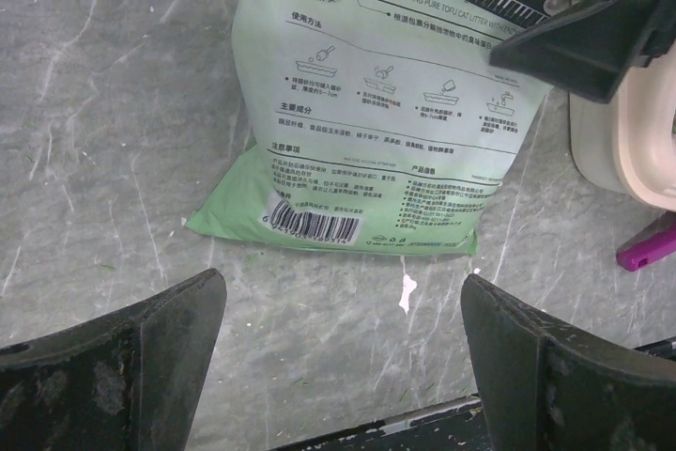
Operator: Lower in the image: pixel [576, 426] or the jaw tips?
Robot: pixel [576, 426]
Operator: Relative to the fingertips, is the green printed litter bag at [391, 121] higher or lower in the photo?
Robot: higher
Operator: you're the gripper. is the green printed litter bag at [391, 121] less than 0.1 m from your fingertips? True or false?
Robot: false
